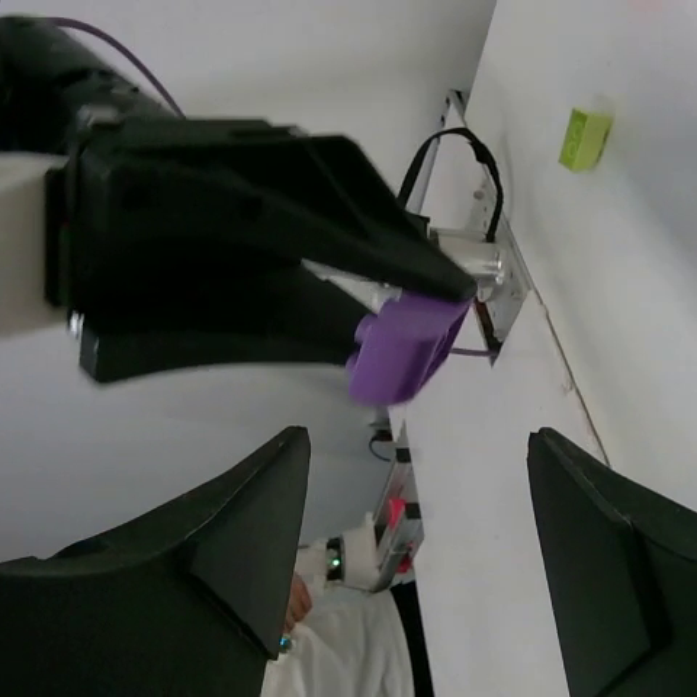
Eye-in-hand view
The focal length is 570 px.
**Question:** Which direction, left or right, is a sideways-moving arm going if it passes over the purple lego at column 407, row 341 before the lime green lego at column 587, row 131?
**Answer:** right

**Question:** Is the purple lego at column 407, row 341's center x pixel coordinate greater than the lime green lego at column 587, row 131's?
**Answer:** no

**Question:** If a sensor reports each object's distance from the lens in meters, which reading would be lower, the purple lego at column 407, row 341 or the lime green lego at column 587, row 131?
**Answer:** the purple lego

